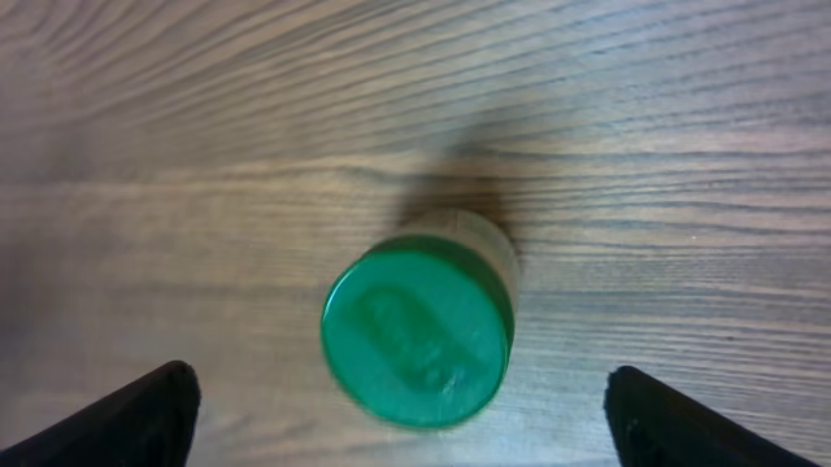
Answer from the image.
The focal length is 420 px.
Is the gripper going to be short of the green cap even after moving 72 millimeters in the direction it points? no
